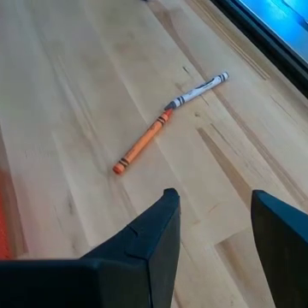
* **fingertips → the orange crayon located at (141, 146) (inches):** 6.9
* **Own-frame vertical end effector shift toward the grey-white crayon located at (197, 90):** up
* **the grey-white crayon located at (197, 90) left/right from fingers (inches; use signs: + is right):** -0.3
